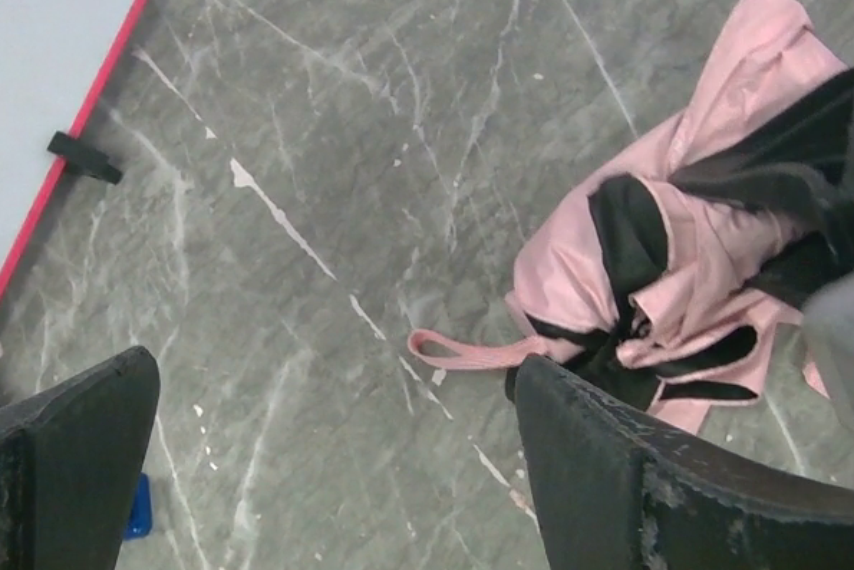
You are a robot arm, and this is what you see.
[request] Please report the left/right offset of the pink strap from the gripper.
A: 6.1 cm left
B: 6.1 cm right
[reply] B: 6.1 cm right
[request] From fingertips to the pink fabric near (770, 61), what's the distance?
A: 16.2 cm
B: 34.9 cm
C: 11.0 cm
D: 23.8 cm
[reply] D: 23.8 cm
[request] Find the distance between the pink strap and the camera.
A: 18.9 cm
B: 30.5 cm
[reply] B: 30.5 cm
